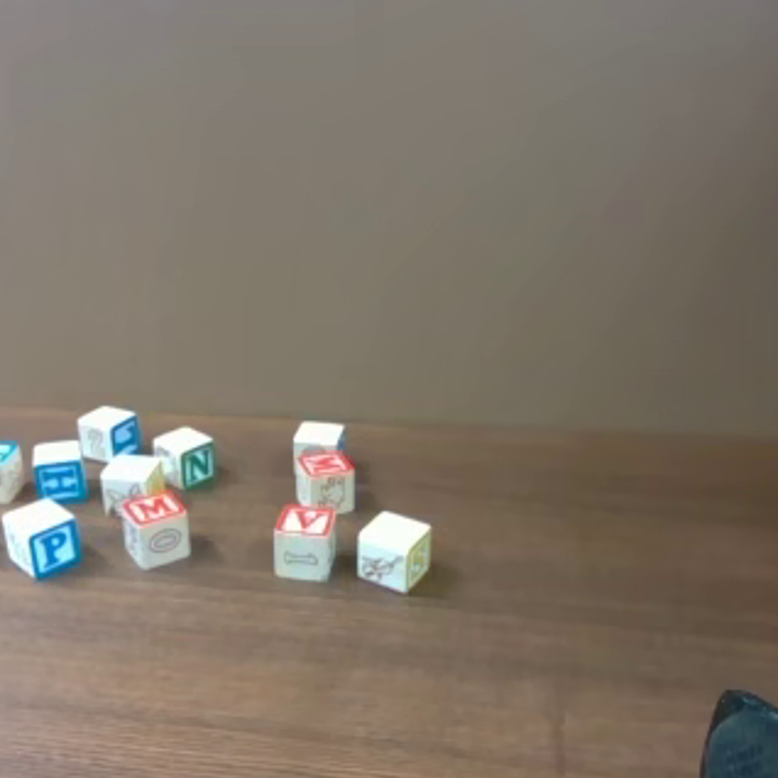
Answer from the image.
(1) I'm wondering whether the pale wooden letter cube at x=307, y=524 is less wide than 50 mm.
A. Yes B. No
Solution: A
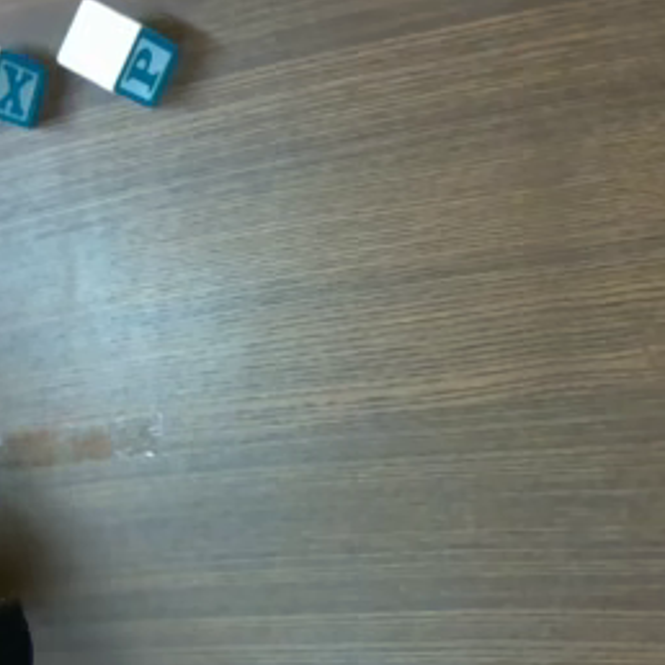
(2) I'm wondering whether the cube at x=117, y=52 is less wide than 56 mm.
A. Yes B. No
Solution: A
